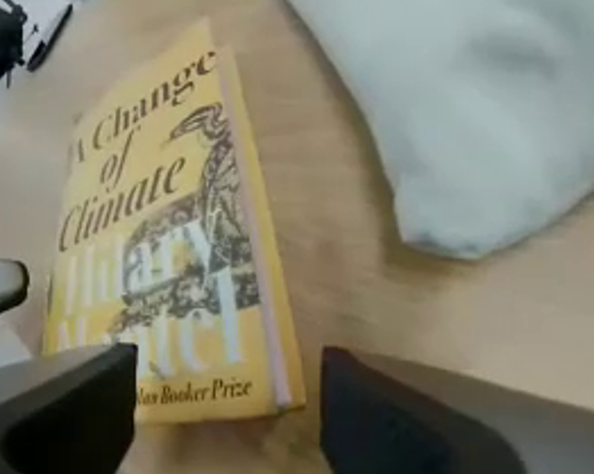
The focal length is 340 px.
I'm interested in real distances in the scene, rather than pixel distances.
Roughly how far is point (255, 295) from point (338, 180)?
6.8cm

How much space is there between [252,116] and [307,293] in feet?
0.360

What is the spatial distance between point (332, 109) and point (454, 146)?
0.095 meters

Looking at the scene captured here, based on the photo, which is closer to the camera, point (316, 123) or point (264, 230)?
point (264, 230)

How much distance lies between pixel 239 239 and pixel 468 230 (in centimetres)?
8.7

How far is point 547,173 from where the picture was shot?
84 millimetres

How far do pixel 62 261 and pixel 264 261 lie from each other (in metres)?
0.153

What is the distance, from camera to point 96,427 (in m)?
0.071

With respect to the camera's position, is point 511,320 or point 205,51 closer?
point 511,320

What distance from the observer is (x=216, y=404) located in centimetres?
12.4

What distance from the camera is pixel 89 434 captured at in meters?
0.068

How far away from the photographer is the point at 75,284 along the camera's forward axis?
0.595ft

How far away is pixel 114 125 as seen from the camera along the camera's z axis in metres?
0.213

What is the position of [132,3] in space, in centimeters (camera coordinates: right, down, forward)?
(-20.8, -30.7, 34.9)

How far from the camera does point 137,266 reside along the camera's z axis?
6.40 inches

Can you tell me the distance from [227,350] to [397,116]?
0.103m

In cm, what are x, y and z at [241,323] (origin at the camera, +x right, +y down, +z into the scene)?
(-2.1, 3.3, 13.0)

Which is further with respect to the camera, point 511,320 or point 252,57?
point 252,57

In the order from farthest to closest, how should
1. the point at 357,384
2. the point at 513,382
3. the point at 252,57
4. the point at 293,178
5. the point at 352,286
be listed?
the point at 252,57 → the point at 293,178 → the point at 352,286 → the point at 513,382 → the point at 357,384

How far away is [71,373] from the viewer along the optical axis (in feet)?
0.213

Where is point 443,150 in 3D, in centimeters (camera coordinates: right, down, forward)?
(4.2, -2.3, 9.3)

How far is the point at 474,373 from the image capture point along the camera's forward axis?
0.119 m

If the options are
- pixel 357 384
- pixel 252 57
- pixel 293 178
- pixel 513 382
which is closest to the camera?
pixel 357 384
